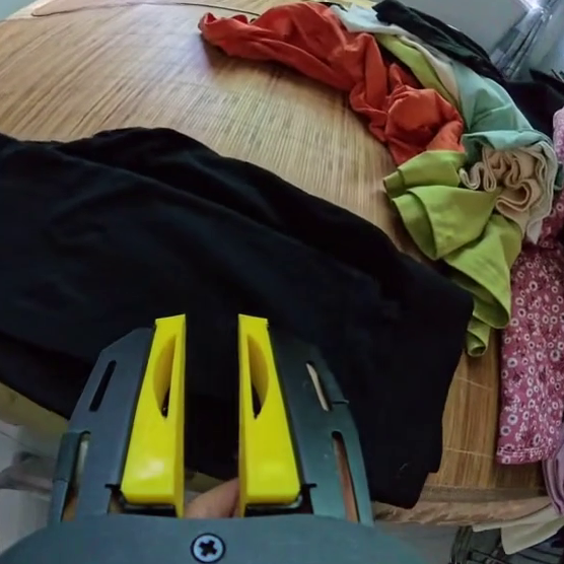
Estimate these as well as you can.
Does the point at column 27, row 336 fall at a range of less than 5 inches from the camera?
No

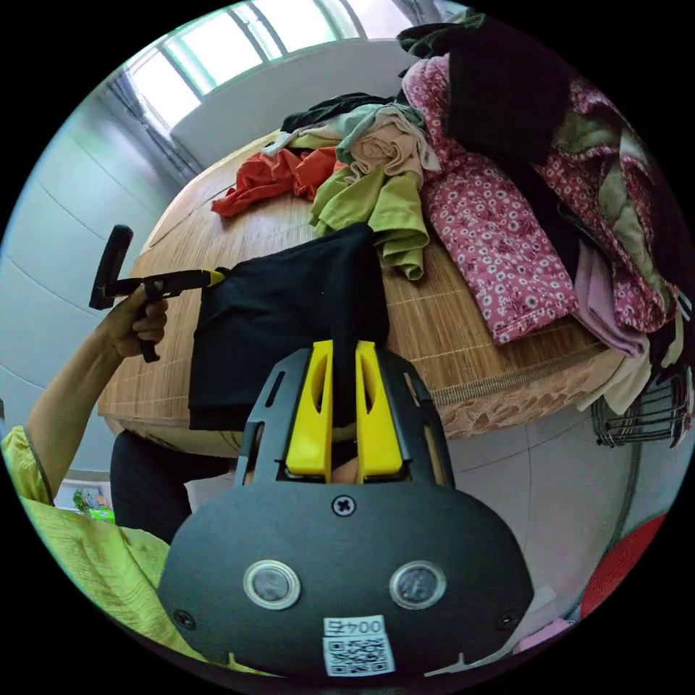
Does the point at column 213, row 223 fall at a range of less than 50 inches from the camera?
Yes

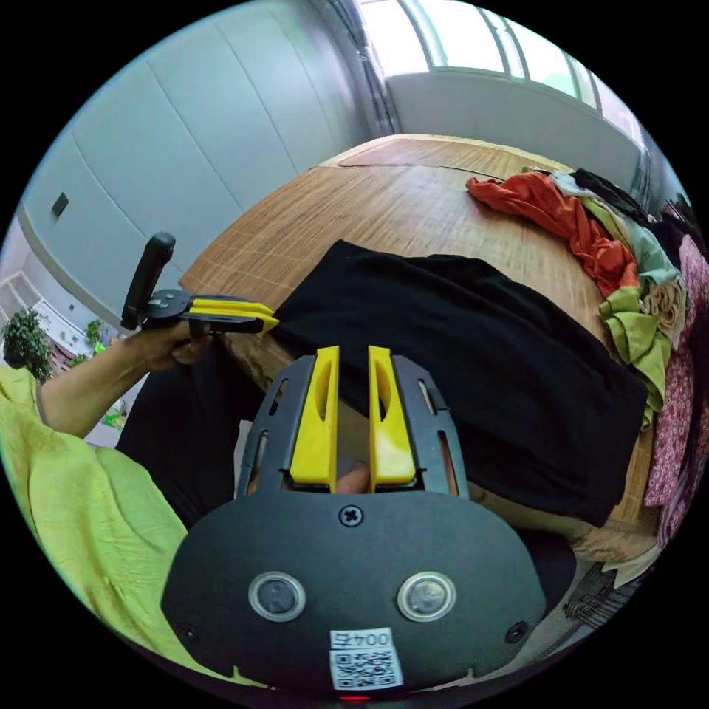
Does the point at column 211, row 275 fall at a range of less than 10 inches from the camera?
No

